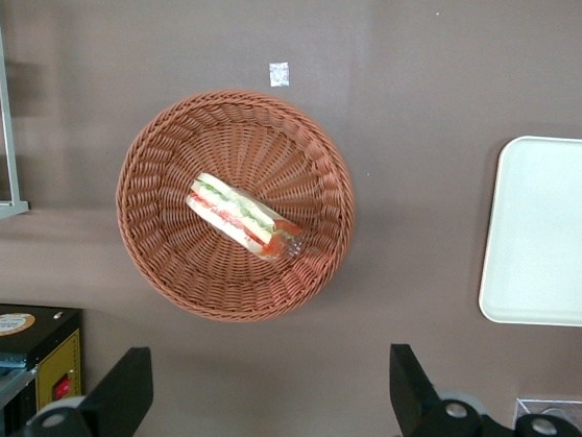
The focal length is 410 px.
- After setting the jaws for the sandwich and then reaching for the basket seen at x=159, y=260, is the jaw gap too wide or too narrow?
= too narrow
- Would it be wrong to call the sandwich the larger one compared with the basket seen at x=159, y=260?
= yes
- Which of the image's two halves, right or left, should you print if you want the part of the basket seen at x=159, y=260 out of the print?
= right
